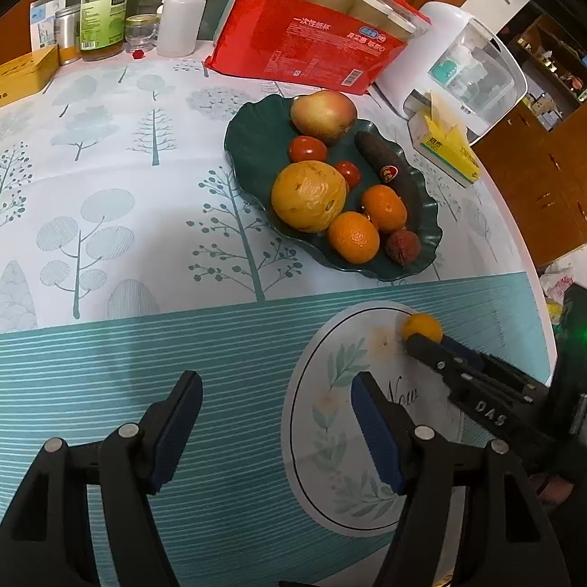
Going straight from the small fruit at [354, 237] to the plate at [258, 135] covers 14.5 cm.
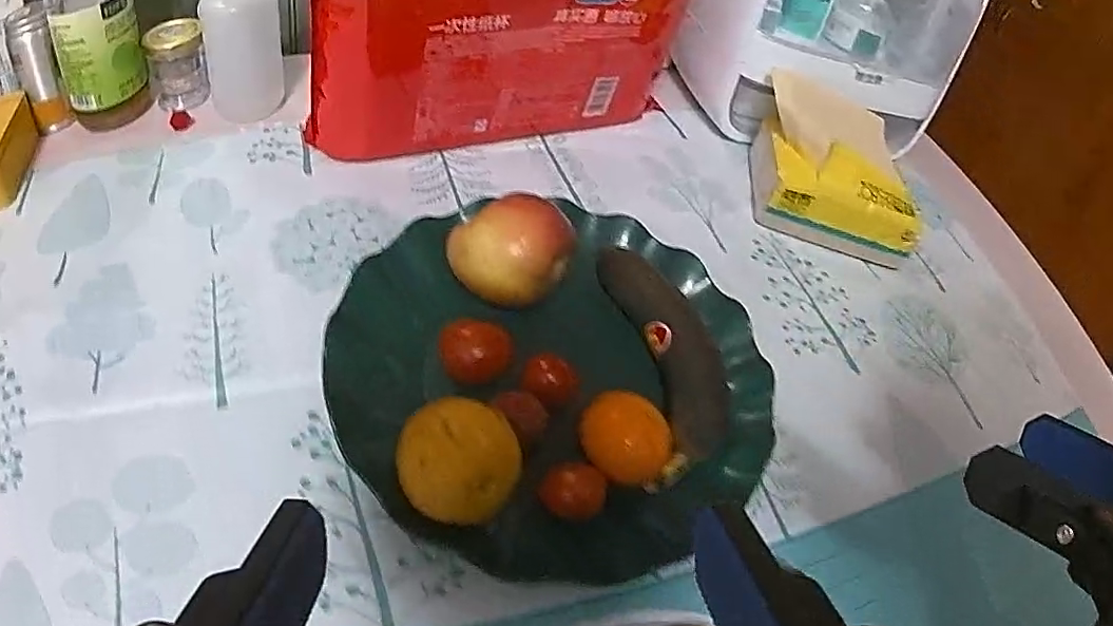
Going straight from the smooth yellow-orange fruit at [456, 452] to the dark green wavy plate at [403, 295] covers 13.0 cm.
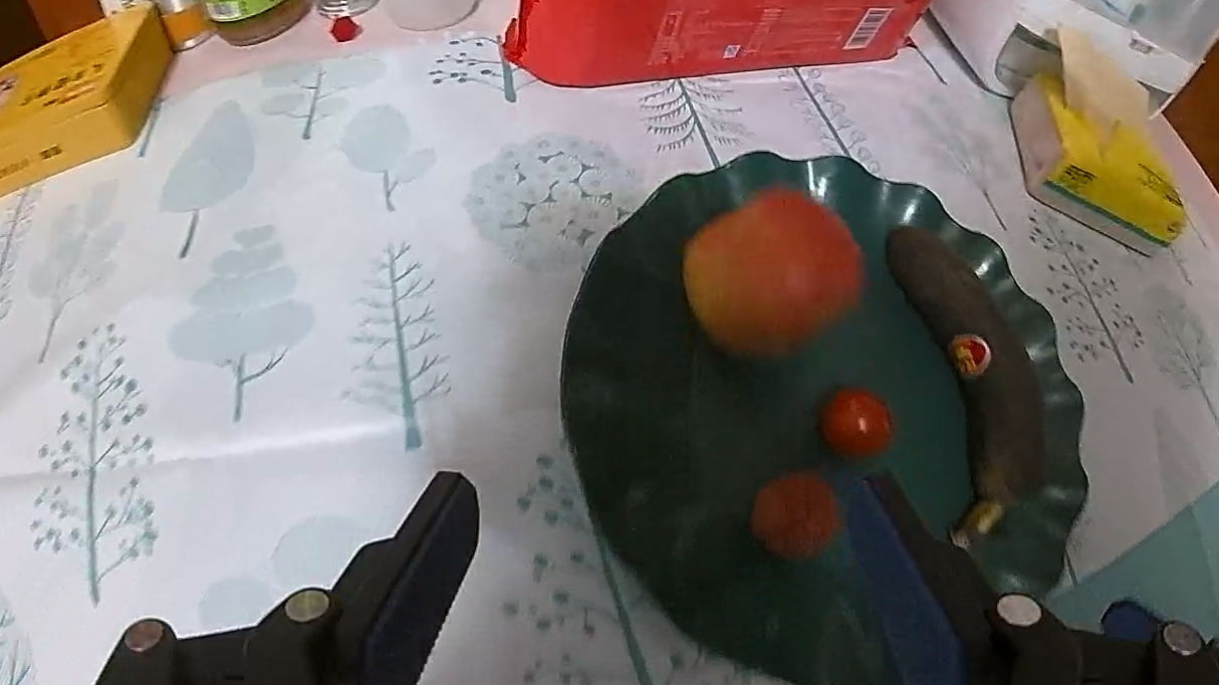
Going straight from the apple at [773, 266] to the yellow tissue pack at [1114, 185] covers 29.9 cm.
